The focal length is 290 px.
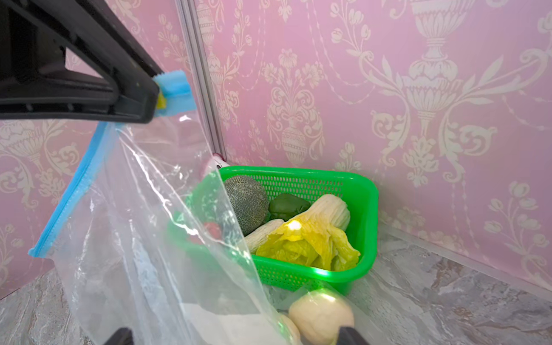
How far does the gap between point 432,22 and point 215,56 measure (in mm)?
531

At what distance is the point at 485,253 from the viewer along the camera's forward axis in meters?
0.546

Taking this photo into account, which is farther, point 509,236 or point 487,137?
point 509,236

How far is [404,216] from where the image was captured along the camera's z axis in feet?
2.017

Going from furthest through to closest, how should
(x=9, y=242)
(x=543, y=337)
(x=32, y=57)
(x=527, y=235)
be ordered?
(x=9, y=242)
(x=527, y=235)
(x=543, y=337)
(x=32, y=57)

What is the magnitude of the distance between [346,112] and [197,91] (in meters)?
0.474

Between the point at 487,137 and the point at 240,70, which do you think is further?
the point at 240,70

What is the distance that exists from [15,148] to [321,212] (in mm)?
658

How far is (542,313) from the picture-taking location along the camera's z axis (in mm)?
461

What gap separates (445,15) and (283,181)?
14.93 inches

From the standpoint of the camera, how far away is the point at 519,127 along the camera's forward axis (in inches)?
17.33

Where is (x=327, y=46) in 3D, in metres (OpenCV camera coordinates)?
(0.092, -0.219, 0.567)

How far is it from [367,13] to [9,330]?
2.755 feet

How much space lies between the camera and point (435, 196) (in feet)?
1.824

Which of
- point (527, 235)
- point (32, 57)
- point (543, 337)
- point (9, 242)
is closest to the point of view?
point (32, 57)

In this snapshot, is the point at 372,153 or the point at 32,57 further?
the point at 372,153

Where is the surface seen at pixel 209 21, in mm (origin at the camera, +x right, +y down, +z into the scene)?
(-180, -371, 751)

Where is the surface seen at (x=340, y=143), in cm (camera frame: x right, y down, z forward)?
(13.1, -5.6, 64.2)

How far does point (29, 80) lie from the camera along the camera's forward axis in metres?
0.109

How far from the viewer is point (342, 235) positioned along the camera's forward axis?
0.483m

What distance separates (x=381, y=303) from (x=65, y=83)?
508mm

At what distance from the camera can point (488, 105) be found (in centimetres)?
45.1

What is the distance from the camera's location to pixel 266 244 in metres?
0.526
